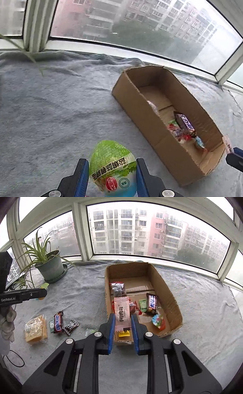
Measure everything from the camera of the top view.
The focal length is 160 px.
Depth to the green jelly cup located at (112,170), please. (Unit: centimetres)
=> 10.6
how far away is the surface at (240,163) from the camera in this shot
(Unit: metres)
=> 0.175
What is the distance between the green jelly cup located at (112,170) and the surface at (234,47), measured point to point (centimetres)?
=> 87.6
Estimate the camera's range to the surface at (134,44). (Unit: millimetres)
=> 498
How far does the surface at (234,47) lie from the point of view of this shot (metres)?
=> 0.672
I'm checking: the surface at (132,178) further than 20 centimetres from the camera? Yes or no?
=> No.
